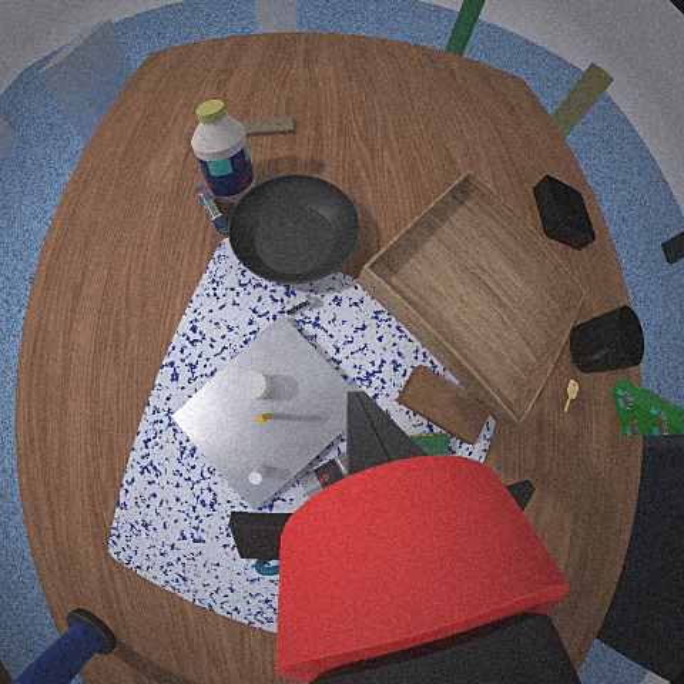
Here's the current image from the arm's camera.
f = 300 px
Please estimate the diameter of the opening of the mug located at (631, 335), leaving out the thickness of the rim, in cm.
about 8.2 centimetres

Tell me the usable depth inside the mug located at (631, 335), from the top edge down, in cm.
about 9.7 centimetres

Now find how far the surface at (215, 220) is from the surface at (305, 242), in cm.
about 11.1 centimetres

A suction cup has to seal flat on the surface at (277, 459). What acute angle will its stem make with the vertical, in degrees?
about 0 deg

